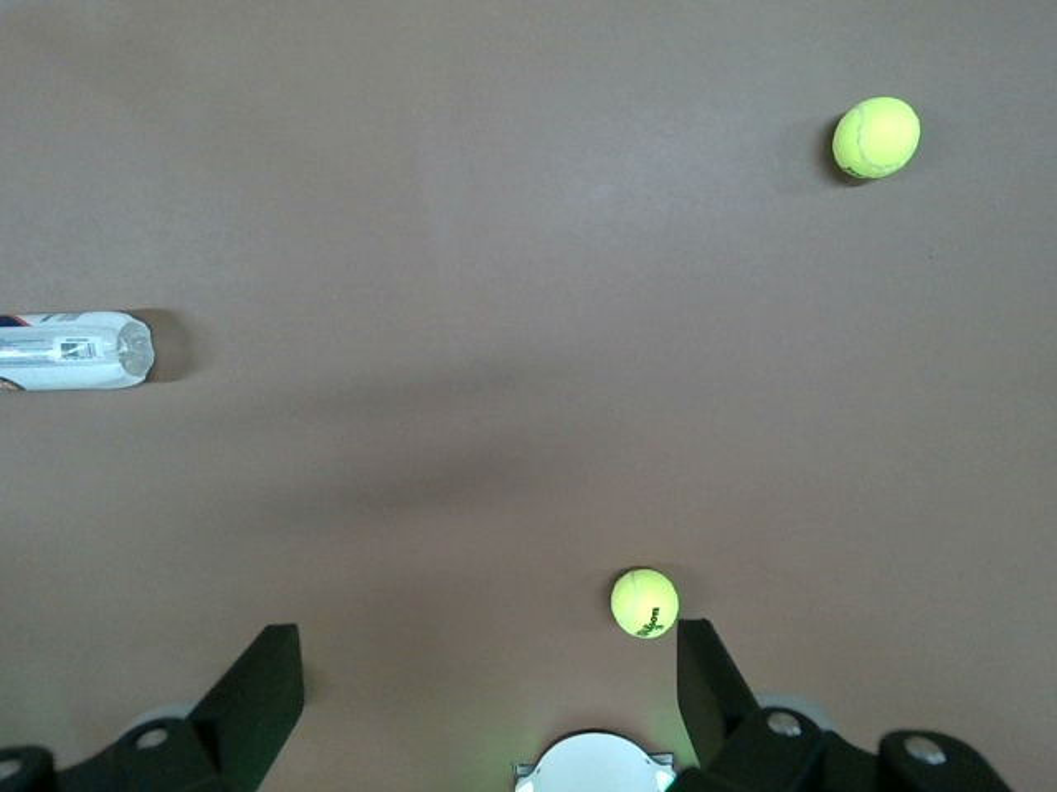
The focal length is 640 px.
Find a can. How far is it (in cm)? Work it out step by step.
Pixel: (75, 352)
Opposite edges: (78, 314), (78, 390)
Size in pixels = 390 − 314 = 76 px
Actual size ≈ 7.2 cm
Depth = focal length × actual size / size in pixels = 640 × 7.2 / 76 = 60.6 cm
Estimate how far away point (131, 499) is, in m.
0.692
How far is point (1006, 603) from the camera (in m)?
0.676
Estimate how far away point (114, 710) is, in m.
0.756
